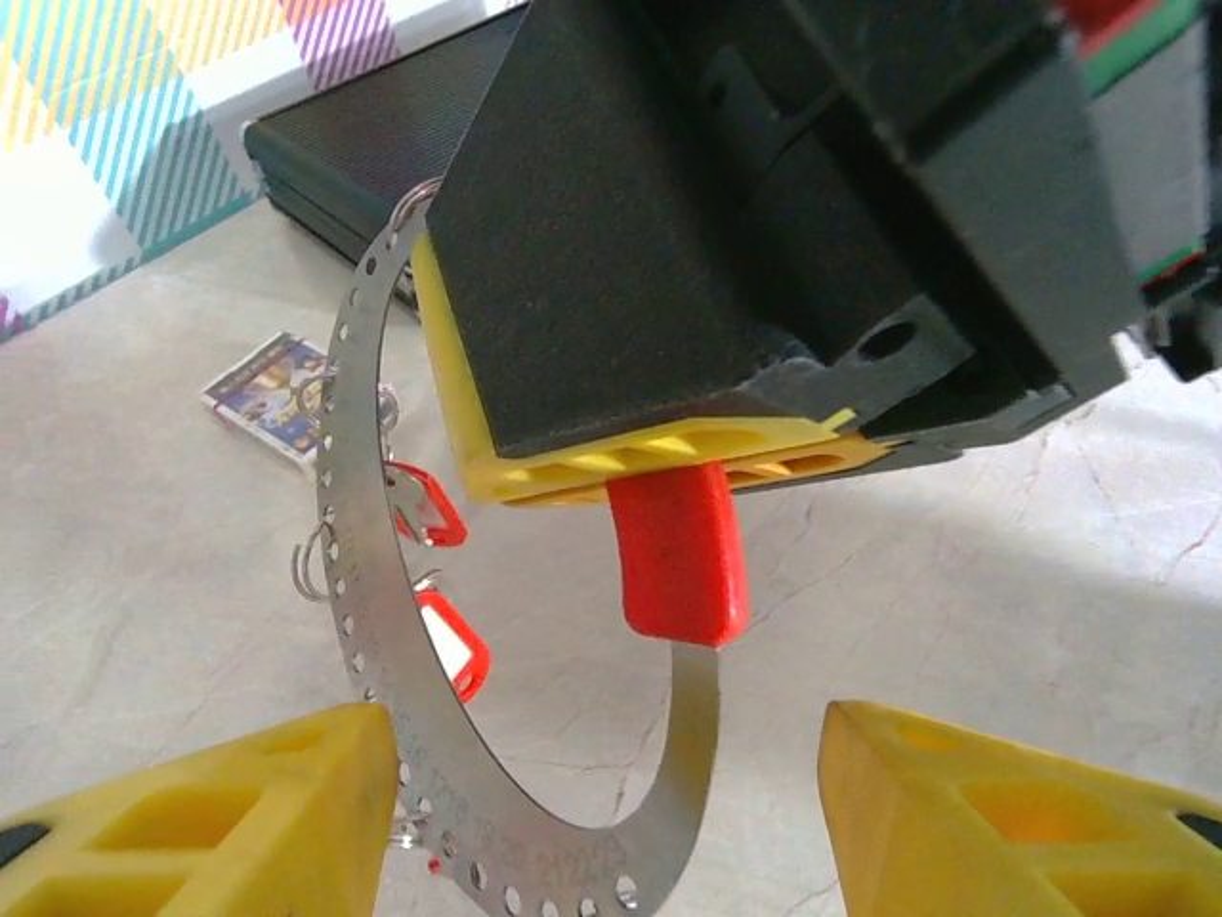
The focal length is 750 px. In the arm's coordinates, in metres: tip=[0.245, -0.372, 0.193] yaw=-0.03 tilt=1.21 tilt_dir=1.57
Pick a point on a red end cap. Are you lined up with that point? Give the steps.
Red end cap: pixel (676, 526)
Spot straight below the gripper: (620, 814)
Offset right in the image ~ 0.010 m
Offset up in the image ~ 0.020 m
Image right, in the arm's axes = (cos(yaw), sin(yaw)) = (cos(-0.03), sin(-0.03)) = (1.000, -0.030)
Image up, in the arm's axes = (-sin(yaw), cos(yaw)) = (0.030, 1.000)
Move = offset right * image right + offset up * image up = 0.010 * (1.000, -0.030) + 0.020 * (0.030, 1.000) = (0.011, 0.020) m
New position = tip + move = (0.245, -0.372) + (0.011, 0.020) = (0.256, -0.352) m
Length of the move = sqrt(0.011**2 + 0.020**2) = 0.023 m
Lined up (within 0.02 m)? 0.023 >= 0.02, so no
